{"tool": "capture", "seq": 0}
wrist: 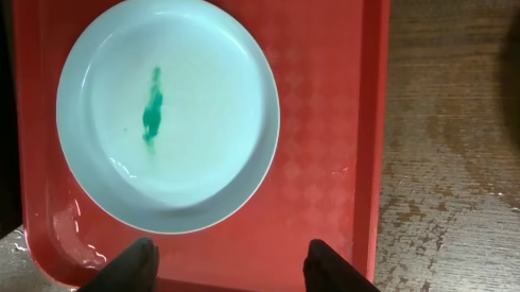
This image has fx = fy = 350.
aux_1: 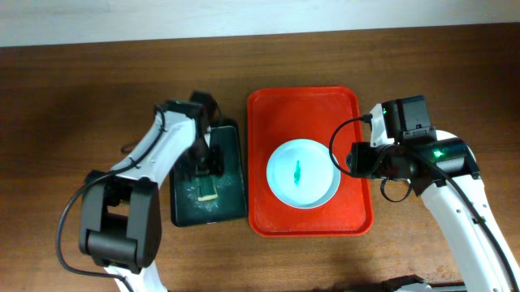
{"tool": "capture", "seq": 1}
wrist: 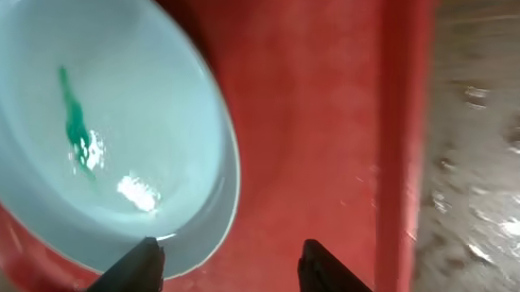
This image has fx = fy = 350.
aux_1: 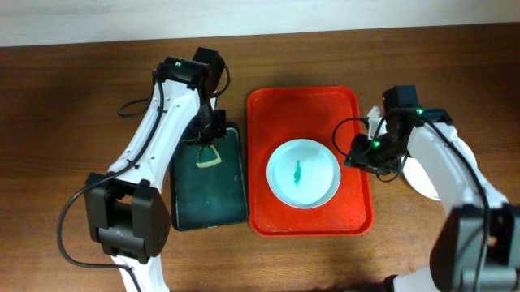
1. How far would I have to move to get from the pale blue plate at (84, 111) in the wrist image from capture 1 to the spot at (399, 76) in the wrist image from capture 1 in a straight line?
distance from the pale blue plate at (84, 111) in the wrist image from capture 1 to the spot at (399, 76) in the wrist image from capture 1 is roughly 16.2 centimetres
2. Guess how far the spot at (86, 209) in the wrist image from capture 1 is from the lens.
The distance between the lens and the spot at (86, 209) in the wrist image from capture 1 is 22.6 centimetres.
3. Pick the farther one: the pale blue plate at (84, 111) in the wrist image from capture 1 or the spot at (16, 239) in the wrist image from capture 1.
Checking the pale blue plate at (84, 111) in the wrist image from capture 1 against the spot at (16, 239) in the wrist image from capture 1, the farther from the camera turns out to be the spot at (16, 239) in the wrist image from capture 1.
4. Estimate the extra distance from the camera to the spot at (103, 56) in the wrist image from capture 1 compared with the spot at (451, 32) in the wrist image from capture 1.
How much farther the spot at (103, 56) in the wrist image from capture 1 is than the spot at (451, 32) in the wrist image from capture 1 from the camera: 3.7 centimetres.
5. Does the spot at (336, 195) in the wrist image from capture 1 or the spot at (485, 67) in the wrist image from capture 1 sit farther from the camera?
Between the spot at (485, 67) in the wrist image from capture 1 and the spot at (336, 195) in the wrist image from capture 1, the one that lies farther from the camera is the spot at (336, 195) in the wrist image from capture 1.
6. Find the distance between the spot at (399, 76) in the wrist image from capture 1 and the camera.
The camera is separated from the spot at (399, 76) in the wrist image from capture 1 by 13.8 centimetres.
